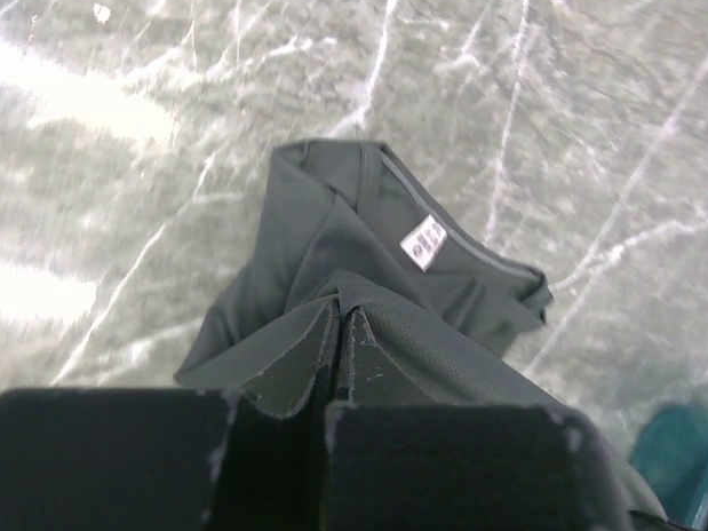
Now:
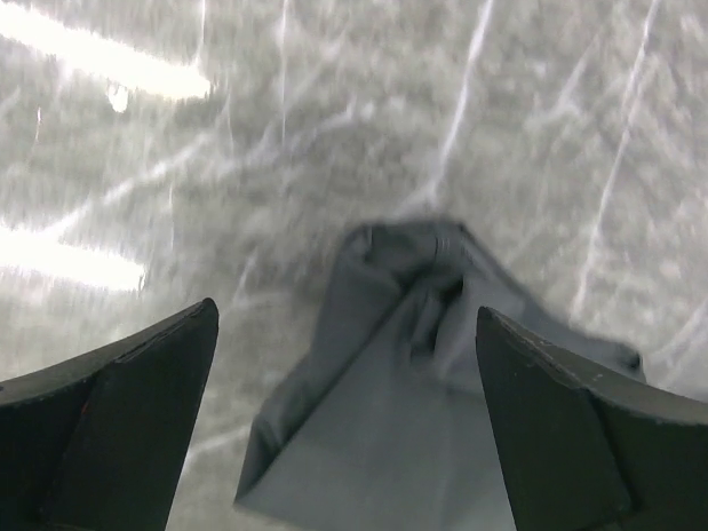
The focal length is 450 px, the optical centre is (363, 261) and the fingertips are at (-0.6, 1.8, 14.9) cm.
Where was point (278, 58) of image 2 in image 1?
out of view
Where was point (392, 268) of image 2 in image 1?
[324, 174]
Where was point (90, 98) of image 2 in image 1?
[78, 11]
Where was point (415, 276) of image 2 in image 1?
[342, 182]
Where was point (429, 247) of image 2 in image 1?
[354, 158]
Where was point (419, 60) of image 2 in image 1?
[347, 7]
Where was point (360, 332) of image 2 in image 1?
[295, 229]
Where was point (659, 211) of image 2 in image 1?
[551, 153]
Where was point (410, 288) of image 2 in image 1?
[337, 192]
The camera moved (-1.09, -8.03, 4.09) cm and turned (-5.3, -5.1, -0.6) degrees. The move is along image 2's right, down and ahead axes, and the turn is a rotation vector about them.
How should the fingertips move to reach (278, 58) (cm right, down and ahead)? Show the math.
Match in image 1: out of view, so can't triangulate
Depth by eye ≈ 19.1 cm
Right of the camera = (x - centre x) × depth / focal length = (278 - 363) × 19.1 / 450 = -3.6 cm
Down from the camera = (y - centre y) × depth / focal length = (58 - 261) × 19.1 / 450 = -8.6 cm
Offset = (right, down, depth) - fingertips = (-3.6, -8.6, 19.1) - (-0.6, 1.8, 14.9) = (-3.0, -10.4, 4.2) cm
Between the fingers? no
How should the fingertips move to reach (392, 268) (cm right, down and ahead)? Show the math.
Match in image 1: (324, 174)
Lens distortion: small
Without the rotation = (324, 174) rotated by (5.3, 5.1, 0.6) degrees = (365, 130)
Parallax in y = 130 - 268 = -138 px
Pixels from centre = 130 - 261 = -131 px
Depth = (focal length × move down - pixels from centre × move ahead) / parallax = (450 × (-8.03) - (-131) × 4.09) / (-138) = (-3613.5 - (-535.79)) / (-138) = -3077.71 / (-138) = 22.3 cm
Right of the camera = (x - centre x) × depth / focal length = (392 - 363) × 22.3 / 450 = 1.4 cm
Down from the camera = (y - centre y) × depth / focal length = (268 - 261) × 22.3 / 450 = 0.3 cm
Offset = (right, down, depth) - fingertips = (1.4, 0.3, 22.3) - (-0.6, 1.8, 14.9) = (2.0, -1.5, 7.4) cm
Between the fingers? no
